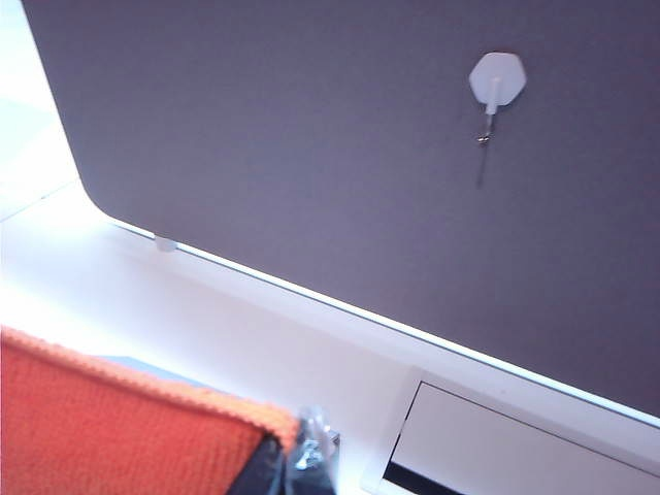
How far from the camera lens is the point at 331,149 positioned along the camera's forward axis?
352mm

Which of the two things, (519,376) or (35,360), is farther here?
(519,376)

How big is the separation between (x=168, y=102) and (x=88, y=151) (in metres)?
0.145

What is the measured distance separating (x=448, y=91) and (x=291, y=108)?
11.7 centimetres

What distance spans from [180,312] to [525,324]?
314 mm

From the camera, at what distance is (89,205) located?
59.3 cm

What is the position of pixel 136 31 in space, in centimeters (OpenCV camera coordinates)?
(-15.6, -16.8, 36.8)

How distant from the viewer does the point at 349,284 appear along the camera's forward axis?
1.413 ft

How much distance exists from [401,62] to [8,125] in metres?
0.738

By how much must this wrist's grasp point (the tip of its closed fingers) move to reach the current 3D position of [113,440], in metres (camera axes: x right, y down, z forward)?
(-0.052, 0.016, 0.033)

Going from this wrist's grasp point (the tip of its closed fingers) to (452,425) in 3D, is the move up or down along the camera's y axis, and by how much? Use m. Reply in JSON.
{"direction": "down", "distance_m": 0.106}

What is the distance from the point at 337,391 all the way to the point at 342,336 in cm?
5.9

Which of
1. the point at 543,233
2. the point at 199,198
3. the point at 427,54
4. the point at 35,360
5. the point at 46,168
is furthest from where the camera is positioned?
the point at 46,168

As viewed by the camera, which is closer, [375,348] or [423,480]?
[423,480]

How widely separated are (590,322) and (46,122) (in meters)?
0.829

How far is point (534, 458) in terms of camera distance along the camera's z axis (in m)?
0.357

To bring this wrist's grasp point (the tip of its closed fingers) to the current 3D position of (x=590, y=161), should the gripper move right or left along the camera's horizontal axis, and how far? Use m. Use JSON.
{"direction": "right", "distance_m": 0.159}

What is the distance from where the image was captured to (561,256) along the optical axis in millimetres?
322

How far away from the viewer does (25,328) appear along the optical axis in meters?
0.437

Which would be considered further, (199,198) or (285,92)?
(199,198)

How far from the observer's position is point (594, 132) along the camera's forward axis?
268mm

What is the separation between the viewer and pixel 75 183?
63.2 cm

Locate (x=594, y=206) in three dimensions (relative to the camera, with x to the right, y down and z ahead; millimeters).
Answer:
(160, -24, 292)

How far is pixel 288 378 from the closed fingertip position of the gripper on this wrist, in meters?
0.320

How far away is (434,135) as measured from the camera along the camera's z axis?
311mm

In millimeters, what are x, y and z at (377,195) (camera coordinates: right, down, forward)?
(32, -39, 358)

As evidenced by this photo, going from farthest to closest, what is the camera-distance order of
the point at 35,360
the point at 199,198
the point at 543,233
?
the point at 199,198 > the point at 543,233 > the point at 35,360
